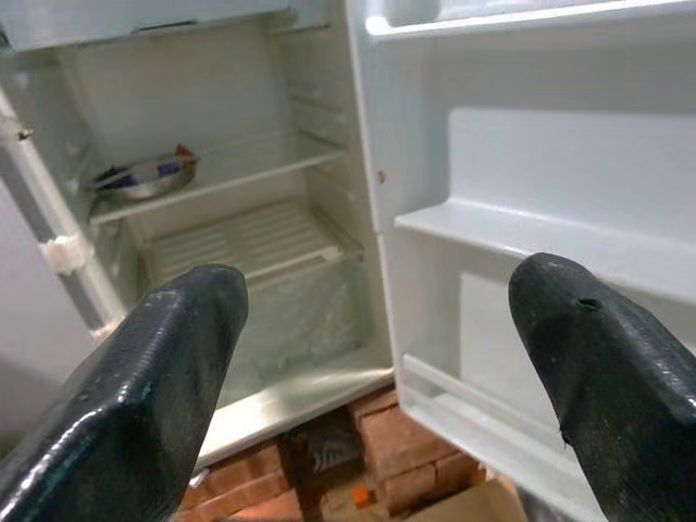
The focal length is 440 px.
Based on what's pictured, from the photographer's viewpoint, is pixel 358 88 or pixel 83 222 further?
pixel 83 222

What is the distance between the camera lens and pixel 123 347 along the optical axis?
0.064 meters

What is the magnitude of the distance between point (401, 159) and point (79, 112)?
0.565 metres

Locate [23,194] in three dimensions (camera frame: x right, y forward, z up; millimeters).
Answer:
(-344, 462, 73)

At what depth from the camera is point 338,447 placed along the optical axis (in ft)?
3.166

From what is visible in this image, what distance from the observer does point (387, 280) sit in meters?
0.550

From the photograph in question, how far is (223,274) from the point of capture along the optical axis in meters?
0.094

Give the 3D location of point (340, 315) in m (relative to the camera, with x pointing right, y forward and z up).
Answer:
(-0.017, 0.832, -0.099)

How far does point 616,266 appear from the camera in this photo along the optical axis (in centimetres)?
36.8

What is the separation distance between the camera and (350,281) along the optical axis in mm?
800

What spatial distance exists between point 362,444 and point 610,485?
84.5 cm

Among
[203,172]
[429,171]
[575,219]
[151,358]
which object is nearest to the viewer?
[151,358]

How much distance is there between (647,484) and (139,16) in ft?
2.035

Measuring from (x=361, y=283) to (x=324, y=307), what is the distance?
0.080 meters

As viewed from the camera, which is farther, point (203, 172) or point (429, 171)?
point (203, 172)

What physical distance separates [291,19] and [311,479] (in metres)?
0.847

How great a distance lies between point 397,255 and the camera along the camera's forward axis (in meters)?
0.534

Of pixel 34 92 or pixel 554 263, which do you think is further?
pixel 34 92

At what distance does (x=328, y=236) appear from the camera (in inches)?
31.13

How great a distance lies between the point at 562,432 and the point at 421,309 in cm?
50.2

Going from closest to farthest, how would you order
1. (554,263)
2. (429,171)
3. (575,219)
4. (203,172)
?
(554,263) → (575,219) → (429,171) → (203,172)

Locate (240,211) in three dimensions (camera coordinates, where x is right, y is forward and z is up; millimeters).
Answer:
(-227, 919, 107)

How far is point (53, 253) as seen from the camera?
498mm
